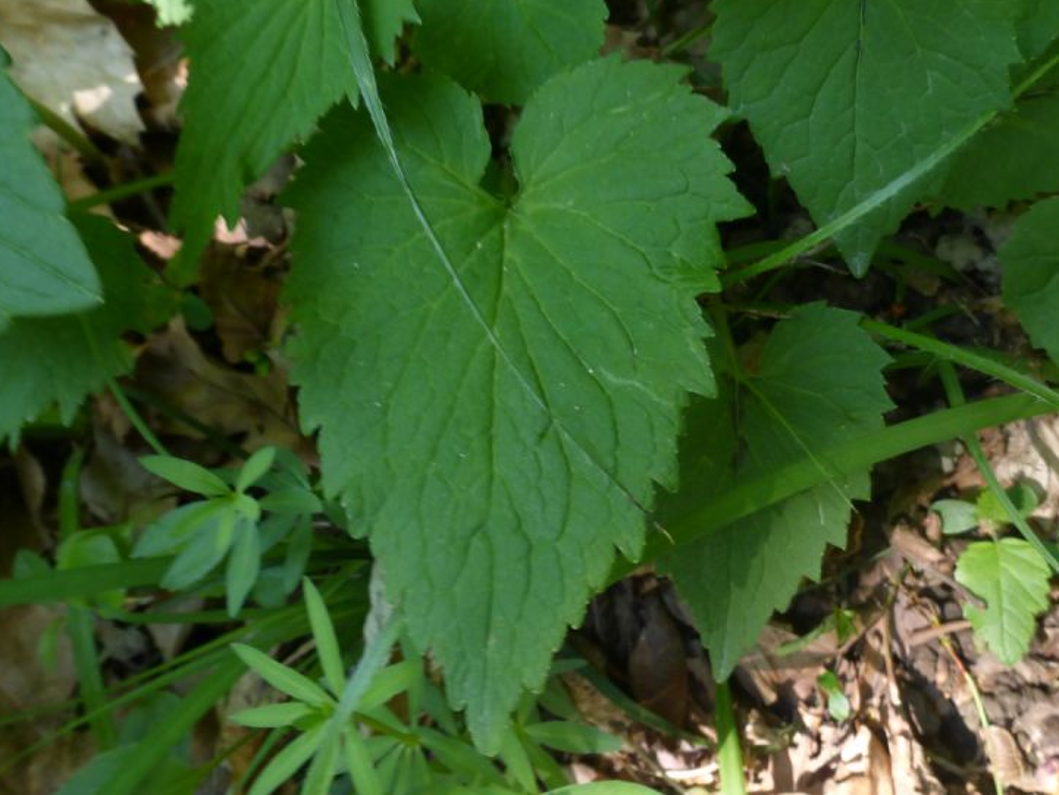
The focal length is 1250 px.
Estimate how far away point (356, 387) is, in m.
0.189
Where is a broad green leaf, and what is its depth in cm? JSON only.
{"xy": [504, 349], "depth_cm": 18.7}
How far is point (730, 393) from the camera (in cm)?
21.2
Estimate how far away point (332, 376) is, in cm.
19.1
